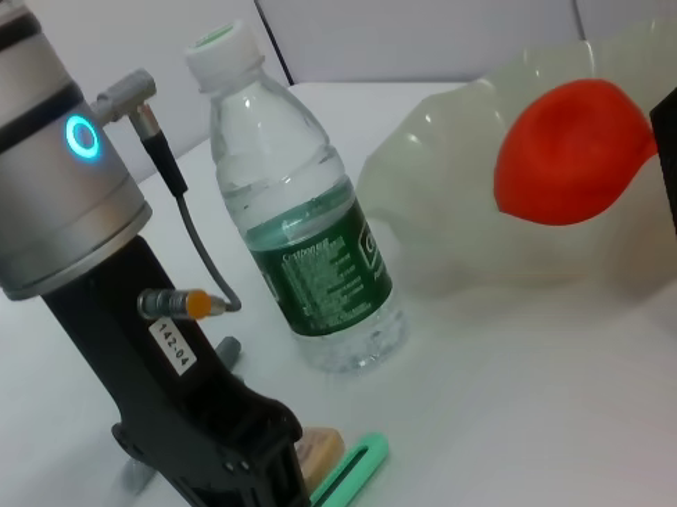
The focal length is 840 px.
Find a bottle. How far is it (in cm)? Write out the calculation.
Location: (286, 187)
Edge pixels: (209, 35), (373, 362)
Span in the image = sqrt((373 - 209)^2 + (362 - 35)^2) = 366 px
Real span: about 17.9 cm
Distance from the camera = focal length * real span / span in the image = 840 * 17.9 / 366 = 41.1 cm
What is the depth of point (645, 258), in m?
0.41
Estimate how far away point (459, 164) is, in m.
0.52
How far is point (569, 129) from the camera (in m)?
0.42
